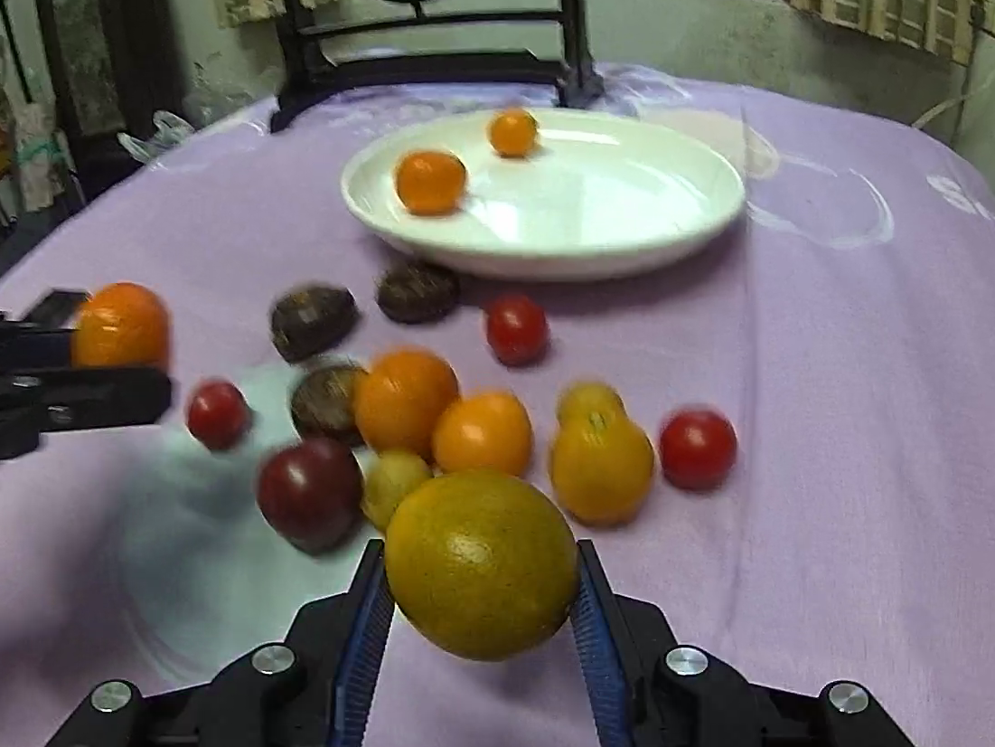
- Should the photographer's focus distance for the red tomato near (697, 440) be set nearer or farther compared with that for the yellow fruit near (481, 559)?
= farther
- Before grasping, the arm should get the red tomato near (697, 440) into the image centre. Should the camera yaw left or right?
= right
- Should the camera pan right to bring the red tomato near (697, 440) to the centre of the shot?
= yes
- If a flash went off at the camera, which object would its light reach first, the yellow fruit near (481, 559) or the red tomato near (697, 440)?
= the yellow fruit
